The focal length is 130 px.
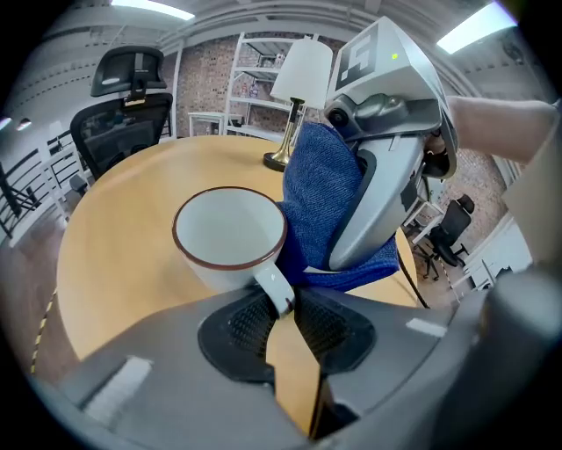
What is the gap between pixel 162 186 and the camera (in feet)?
0.742

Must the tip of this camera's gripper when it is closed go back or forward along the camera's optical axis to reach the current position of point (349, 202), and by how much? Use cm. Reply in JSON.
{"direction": "back", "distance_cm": 3.0}

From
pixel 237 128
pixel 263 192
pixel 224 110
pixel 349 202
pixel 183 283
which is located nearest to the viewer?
pixel 349 202

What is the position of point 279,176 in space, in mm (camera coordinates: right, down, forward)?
(-6, -132, 377)

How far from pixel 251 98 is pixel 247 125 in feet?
1.999

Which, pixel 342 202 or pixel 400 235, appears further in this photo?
pixel 400 235

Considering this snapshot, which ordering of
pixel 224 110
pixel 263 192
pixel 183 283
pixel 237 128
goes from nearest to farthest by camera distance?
pixel 183 283 → pixel 263 192 → pixel 237 128 → pixel 224 110

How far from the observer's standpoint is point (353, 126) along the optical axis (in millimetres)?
94

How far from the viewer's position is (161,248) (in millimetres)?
140

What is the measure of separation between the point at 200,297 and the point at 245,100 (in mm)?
2044

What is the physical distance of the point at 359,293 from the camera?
0.591 ft

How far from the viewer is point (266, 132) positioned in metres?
1.720

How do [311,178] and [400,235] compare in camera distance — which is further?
[400,235]

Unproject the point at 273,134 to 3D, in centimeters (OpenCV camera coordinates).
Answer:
(-11.7, -126.1, 171.3)

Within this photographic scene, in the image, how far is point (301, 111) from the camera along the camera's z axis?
162.0 centimetres

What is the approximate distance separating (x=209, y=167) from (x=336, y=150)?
1.173 feet

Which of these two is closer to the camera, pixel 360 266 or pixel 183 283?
pixel 360 266

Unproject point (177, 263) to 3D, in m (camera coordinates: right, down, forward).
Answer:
(-0.128, 0.052, 0.135)

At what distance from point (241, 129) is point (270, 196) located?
184.5 centimetres

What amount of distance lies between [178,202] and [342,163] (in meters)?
0.262

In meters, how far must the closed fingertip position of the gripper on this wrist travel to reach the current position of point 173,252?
0.153

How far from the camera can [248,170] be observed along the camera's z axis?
1.176 feet

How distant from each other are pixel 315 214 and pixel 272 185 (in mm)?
259

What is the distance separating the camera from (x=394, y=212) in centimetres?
6.4

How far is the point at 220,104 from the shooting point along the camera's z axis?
185.6 centimetres

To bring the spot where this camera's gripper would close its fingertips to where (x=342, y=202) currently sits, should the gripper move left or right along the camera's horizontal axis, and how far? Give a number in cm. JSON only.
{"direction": "right", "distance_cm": 3.2}

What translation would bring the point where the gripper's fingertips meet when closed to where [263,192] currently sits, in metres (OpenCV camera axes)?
(-0.048, -0.117, 0.182)
